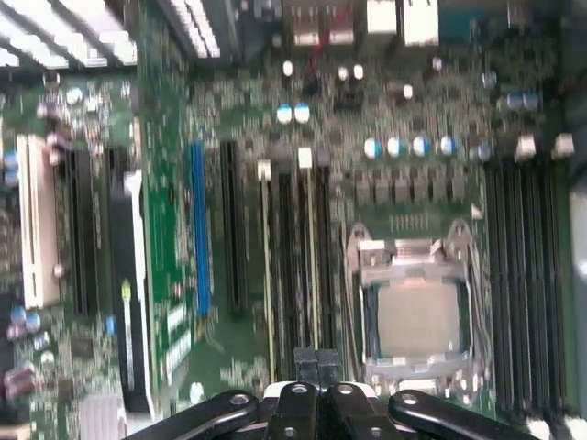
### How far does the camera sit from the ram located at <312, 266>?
0.196 metres.

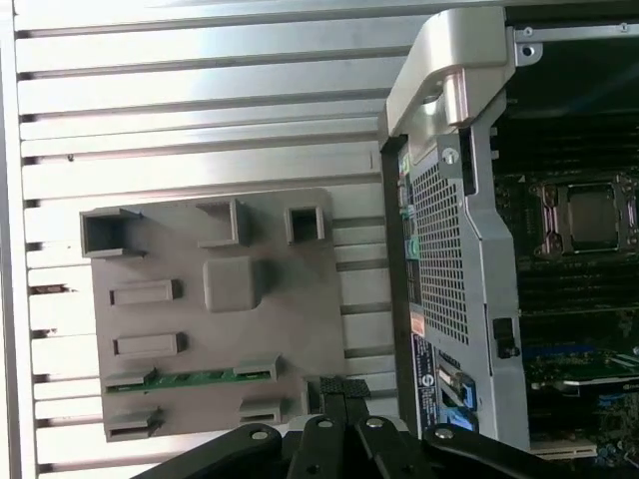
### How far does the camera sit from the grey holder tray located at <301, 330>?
0.353 metres.

